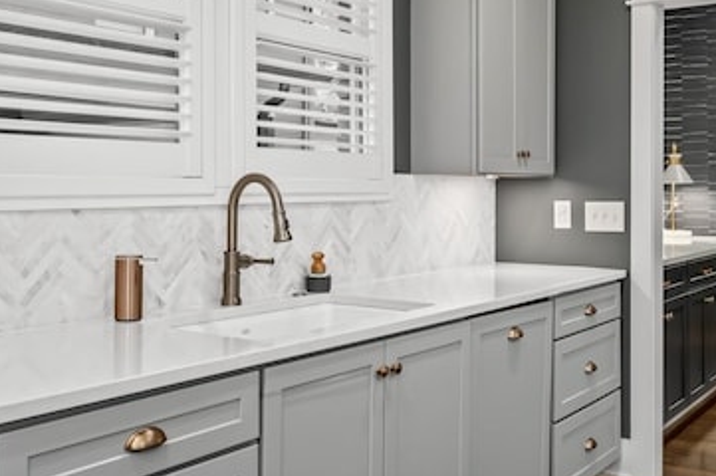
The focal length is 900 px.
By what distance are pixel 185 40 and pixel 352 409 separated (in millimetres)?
1164

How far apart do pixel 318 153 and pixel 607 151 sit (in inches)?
57.9

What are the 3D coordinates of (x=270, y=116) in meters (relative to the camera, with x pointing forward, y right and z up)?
(3.00, -0.29, 0.41)

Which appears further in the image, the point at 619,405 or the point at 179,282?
the point at 619,405

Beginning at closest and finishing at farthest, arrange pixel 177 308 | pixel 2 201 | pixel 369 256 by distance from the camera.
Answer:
pixel 2 201
pixel 177 308
pixel 369 256

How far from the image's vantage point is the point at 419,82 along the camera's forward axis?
3.61 meters

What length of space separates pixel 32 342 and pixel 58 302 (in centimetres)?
24

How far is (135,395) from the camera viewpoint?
179cm

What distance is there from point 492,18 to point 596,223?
105 cm

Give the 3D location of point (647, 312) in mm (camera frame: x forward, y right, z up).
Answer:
(3864, 1256, -322)

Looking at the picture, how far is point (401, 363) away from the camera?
254 centimetres

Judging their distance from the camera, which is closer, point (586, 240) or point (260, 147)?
point (260, 147)

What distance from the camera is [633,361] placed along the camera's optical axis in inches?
154

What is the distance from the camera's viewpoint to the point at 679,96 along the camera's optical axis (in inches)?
269

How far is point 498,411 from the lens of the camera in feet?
9.95

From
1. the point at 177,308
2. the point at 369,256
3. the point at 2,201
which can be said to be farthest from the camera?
the point at 369,256

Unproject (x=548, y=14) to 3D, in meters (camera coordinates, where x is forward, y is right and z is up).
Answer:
(3.95, 0.85, 1.00)

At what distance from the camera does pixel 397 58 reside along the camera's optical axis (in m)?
3.57

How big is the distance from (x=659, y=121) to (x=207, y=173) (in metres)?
2.12

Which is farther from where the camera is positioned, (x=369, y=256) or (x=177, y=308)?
(x=369, y=256)

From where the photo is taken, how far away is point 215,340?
2.18 metres

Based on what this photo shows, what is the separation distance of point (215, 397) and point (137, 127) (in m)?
0.93

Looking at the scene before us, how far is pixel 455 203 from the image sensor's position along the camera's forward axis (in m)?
3.97
